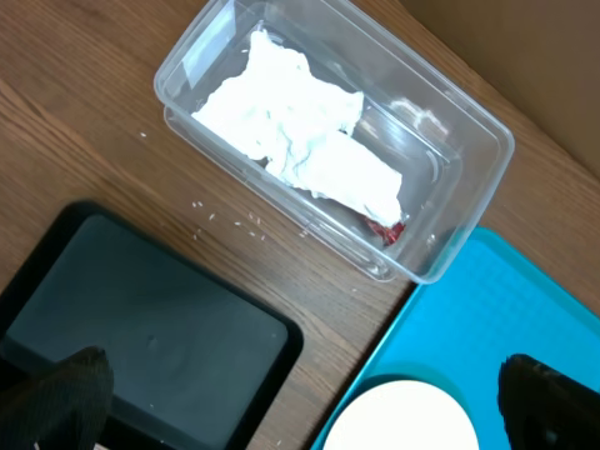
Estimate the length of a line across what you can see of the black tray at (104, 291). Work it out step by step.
True size ≈ 28.2 cm
Edges: (13, 278), (257, 424)
Size in the image = √((257 − 13)² + (424 − 278)²) = 284 px
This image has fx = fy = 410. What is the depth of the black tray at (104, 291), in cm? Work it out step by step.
Distance = focal length × true size ÷ size in the image = 410 × 28.2 ÷ 284 = 40.7 cm
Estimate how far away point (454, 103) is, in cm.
41.0
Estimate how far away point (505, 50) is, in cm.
47.8
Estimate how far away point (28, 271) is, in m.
0.392
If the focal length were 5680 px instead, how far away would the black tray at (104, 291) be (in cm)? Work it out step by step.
Distance = focal length × true size ÷ size in the image = 5680 × 28.2 ÷ 284 = 564.0 cm
